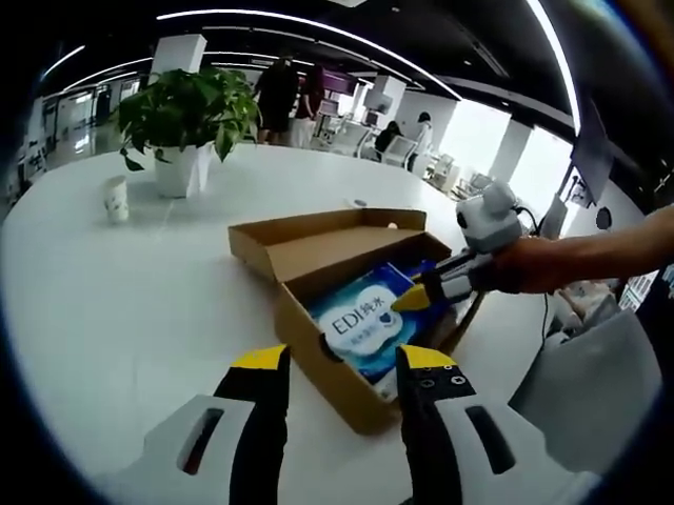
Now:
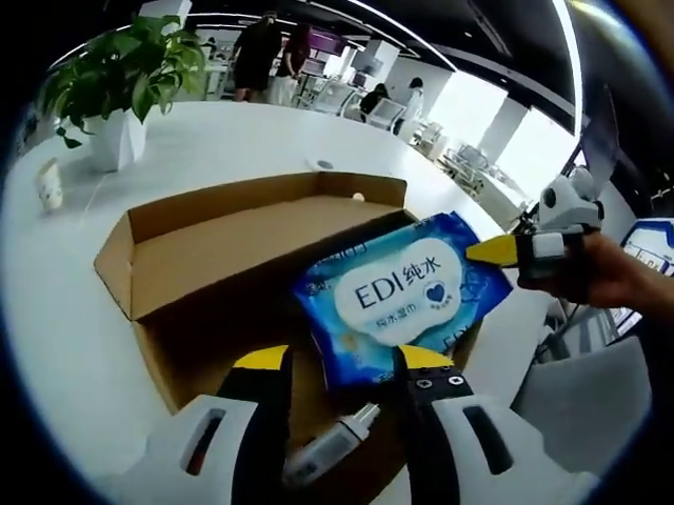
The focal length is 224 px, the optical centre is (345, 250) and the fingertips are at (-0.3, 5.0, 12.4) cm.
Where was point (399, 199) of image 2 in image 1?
[421, 225]
